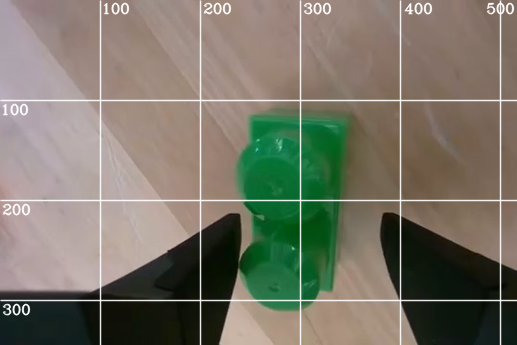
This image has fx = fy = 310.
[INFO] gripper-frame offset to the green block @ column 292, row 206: Left: 1cm / up: 2cm / back: 2cm
